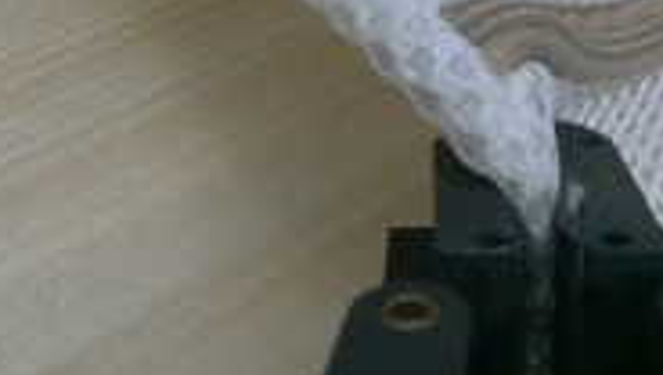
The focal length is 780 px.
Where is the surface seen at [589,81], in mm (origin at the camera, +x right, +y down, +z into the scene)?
(41, -17, 121)

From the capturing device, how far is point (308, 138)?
0.452 feet

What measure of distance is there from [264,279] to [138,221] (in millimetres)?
21

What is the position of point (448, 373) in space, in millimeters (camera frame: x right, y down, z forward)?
(9, 15, 62)

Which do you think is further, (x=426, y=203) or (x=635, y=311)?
(x=426, y=203)

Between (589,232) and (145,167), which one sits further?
(145,167)

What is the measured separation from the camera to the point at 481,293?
78mm

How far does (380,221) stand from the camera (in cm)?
13.5

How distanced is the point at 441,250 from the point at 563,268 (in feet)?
0.050

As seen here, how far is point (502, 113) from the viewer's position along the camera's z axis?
0.086 meters

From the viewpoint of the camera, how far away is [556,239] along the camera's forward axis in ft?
0.278

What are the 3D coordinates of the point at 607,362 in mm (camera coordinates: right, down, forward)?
(28, 18, 76)

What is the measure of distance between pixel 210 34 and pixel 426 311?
3.31 inches

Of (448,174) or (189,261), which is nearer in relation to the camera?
(448,174)

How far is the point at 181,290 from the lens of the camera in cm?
12.5

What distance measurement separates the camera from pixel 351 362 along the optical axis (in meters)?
0.065

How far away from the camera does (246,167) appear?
0.439ft

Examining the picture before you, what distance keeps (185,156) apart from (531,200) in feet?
0.213

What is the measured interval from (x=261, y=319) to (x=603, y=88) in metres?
0.066

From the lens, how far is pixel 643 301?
7.4 centimetres

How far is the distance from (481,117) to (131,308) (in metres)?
0.064
